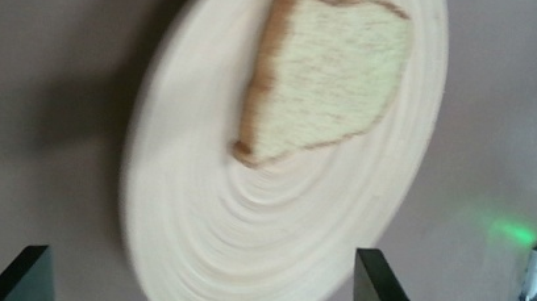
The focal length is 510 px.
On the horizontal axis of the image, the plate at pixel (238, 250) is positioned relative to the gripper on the right.
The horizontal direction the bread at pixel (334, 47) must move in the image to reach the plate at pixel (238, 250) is left.
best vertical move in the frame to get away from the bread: down
